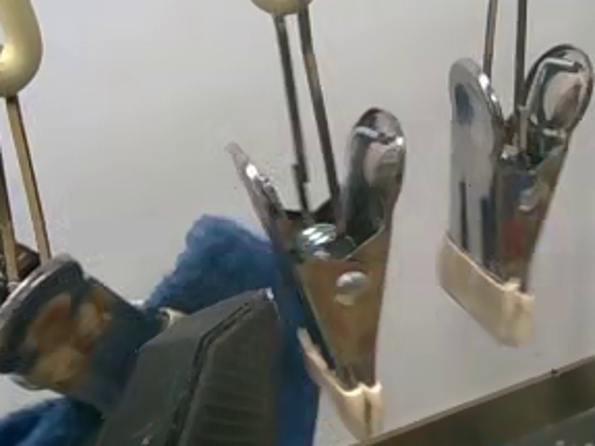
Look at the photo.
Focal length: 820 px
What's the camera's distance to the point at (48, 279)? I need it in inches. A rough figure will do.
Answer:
The camera is 5in from the point at (48, 279).
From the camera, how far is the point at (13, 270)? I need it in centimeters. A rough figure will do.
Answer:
About 15cm.
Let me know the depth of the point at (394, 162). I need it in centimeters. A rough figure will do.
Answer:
The depth is 16cm.
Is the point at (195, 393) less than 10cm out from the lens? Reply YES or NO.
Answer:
YES
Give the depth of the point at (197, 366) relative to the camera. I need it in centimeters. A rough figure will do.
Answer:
The depth is 8cm.
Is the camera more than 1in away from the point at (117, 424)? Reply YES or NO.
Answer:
YES
